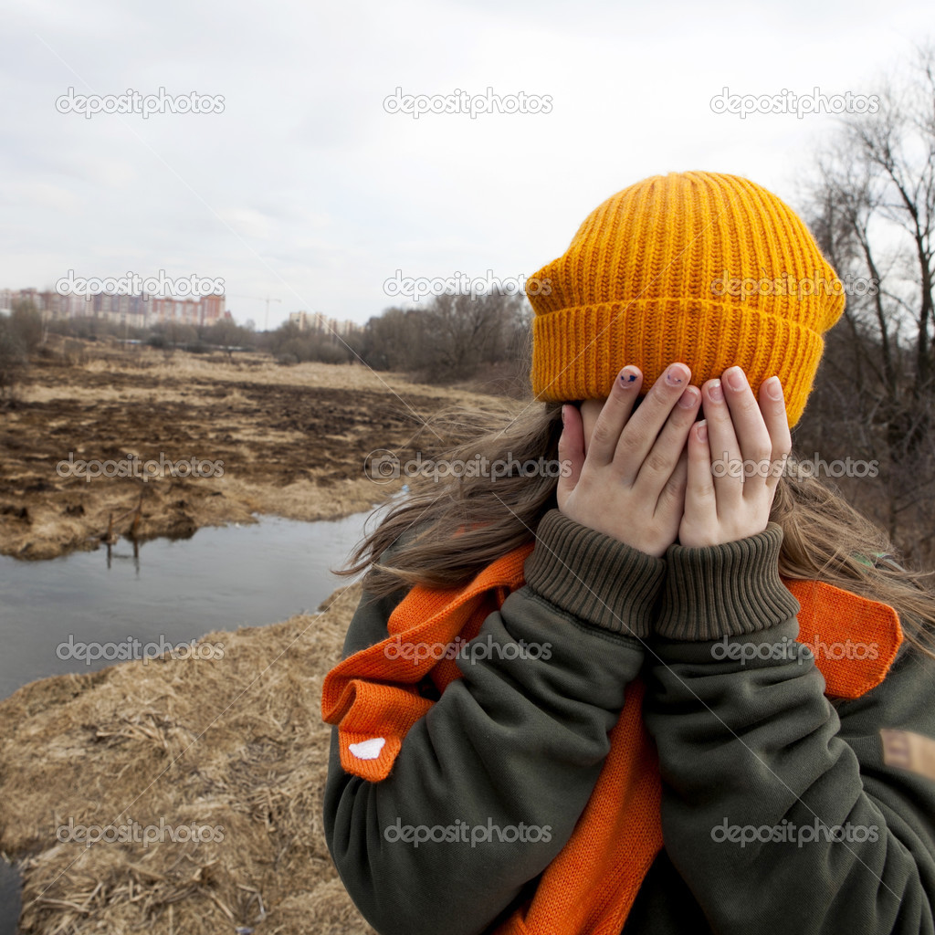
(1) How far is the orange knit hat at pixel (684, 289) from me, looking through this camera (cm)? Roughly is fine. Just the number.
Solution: 59
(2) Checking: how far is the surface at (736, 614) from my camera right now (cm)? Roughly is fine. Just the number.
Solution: 54
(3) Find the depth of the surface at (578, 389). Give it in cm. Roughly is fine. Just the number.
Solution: 64
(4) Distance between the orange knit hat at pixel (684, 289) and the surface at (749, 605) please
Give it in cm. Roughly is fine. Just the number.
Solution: 22
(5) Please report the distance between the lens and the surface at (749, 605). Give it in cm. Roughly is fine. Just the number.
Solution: 55
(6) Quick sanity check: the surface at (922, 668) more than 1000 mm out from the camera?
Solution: no
